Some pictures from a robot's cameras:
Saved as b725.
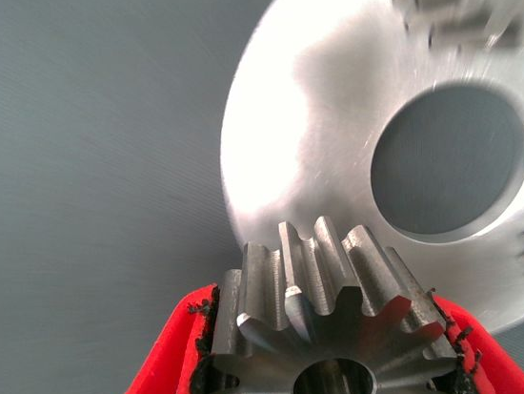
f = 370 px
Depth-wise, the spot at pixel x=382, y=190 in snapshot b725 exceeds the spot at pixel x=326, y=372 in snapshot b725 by 3.9 centimetres.
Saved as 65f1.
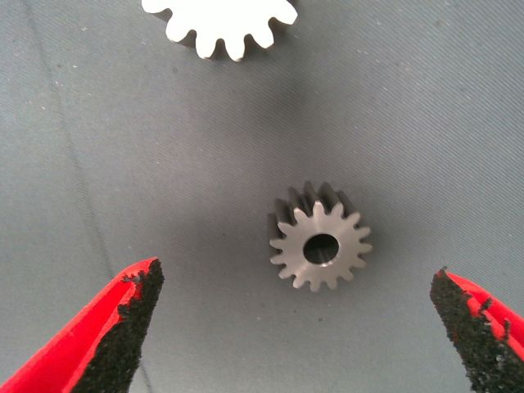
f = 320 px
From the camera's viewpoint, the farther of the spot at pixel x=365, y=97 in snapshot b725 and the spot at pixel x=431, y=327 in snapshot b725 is the spot at pixel x=365, y=97 in snapshot b725.
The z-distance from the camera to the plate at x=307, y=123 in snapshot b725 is 10.3 centimetres.
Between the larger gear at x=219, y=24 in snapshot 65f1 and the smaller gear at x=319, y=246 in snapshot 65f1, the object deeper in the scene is the smaller gear.
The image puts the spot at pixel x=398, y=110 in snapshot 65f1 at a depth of 13.6 centimetres.
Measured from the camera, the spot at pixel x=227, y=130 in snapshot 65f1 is 13.5 centimetres away.
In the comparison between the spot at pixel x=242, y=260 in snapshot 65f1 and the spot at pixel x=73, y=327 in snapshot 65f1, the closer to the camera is the spot at pixel x=73, y=327 in snapshot 65f1.
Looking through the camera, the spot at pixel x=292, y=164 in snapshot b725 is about 10.7 centimetres away.
